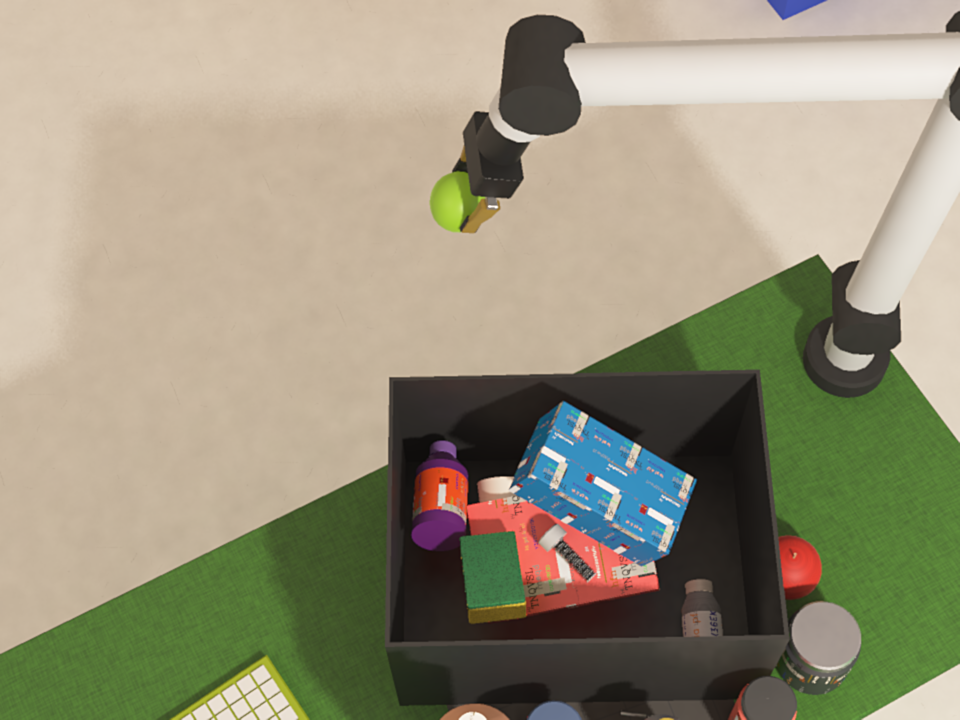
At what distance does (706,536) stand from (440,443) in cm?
33.3

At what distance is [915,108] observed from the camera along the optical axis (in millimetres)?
2893

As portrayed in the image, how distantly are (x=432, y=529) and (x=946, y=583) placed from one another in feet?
1.970

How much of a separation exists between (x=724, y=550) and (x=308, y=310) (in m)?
1.134

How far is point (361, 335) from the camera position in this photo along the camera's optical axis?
2691mm

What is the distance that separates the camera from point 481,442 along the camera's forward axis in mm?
1809

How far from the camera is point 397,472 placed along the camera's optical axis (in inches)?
67.04

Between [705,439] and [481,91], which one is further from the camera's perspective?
[481,91]

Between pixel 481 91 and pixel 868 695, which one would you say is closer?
pixel 868 695

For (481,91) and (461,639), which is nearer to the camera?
(461,639)

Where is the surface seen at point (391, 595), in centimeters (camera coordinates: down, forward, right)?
(24.0, 157.1, -9.0)

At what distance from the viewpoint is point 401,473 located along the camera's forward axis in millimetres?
1772

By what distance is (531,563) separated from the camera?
168.8 centimetres

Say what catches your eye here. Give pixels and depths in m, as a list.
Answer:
- jar (819, 648): 1.647 m
- box (603, 485): 1.601 m

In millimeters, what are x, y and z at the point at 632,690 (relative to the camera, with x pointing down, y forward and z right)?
(360, 1679, 166)

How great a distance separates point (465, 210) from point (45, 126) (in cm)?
153.5

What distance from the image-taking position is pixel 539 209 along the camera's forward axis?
2805 mm

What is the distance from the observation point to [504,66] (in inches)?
57.48
